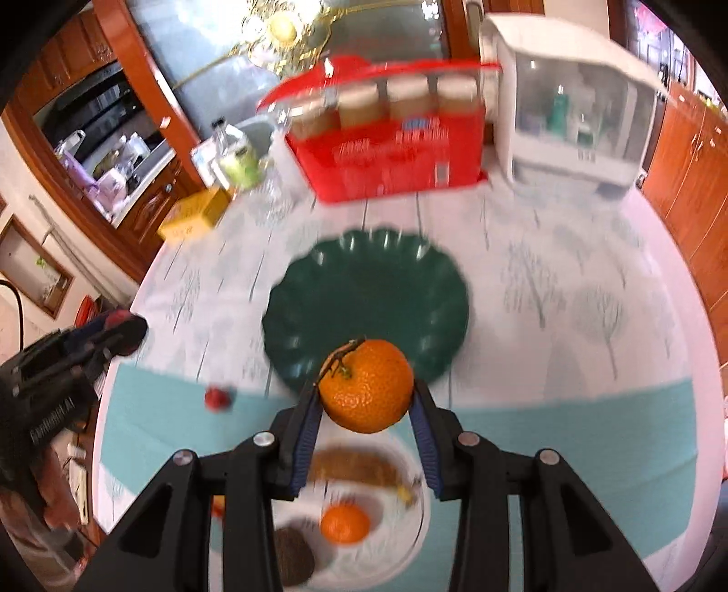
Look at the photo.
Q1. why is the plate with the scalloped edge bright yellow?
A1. it's not yellow, it's dark green

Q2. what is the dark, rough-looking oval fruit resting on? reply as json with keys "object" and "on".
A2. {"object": "dark oval fruit", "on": "white plate"}

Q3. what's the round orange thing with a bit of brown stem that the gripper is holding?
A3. it's an orange citrus fruit, like a mandarin.

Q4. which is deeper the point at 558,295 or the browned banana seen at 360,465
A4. the point at 558,295

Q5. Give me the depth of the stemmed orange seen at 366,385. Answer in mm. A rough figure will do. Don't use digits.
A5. one hundred millimetres

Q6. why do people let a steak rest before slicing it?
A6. resting helps the meat hold on to its juices so less runs out when you cut it.

